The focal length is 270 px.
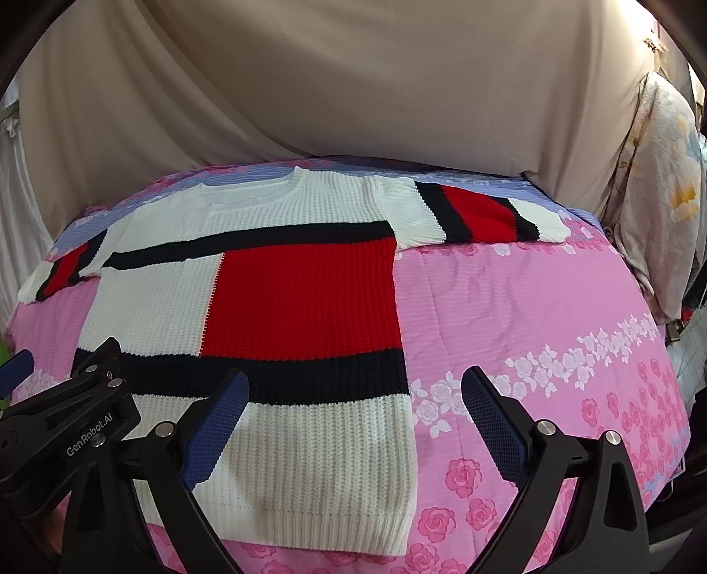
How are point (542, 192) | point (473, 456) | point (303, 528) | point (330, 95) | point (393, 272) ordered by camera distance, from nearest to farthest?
point (303, 528), point (473, 456), point (393, 272), point (330, 95), point (542, 192)

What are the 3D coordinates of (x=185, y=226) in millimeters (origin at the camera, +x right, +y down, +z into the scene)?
(-282, -120, 384)

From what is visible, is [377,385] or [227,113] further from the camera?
[227,113]

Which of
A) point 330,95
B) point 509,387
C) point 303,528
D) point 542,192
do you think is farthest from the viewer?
point 542,192

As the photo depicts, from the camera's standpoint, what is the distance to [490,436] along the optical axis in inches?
3.22

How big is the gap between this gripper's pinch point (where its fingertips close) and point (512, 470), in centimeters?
8.4

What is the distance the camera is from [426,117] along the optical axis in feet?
1.376

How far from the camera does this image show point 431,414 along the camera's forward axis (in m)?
0.232

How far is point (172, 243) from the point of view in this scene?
0.357 meters

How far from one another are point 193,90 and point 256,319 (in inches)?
19.56

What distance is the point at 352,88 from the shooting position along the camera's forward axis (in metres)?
0.375

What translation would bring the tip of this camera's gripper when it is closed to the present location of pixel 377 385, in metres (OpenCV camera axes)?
(0.020, 0.044, 0.112)

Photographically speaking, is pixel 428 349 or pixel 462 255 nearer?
pixel 428 349

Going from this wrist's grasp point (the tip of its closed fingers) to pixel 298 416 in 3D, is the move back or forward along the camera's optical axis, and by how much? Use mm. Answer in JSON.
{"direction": "forward", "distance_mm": 92}

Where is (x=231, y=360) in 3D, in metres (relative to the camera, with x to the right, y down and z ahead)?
(-0.122, 0.063, 0.248)

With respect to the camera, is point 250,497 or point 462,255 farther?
point 462,255

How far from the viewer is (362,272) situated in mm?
329

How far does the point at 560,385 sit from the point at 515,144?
0.494 metres

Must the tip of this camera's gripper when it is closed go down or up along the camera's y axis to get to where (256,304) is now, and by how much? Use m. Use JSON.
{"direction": "up", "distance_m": 0.029}

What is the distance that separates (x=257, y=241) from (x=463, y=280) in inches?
11.30

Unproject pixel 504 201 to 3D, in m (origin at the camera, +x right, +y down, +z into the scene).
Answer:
(0.298, -0.192, 0.457)

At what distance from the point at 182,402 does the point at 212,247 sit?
226 mm

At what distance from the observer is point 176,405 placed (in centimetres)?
21.0

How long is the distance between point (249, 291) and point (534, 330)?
0.356m

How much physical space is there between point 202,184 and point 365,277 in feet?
1.314

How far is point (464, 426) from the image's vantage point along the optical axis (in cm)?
22.3

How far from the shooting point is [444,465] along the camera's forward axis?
0.659 feet
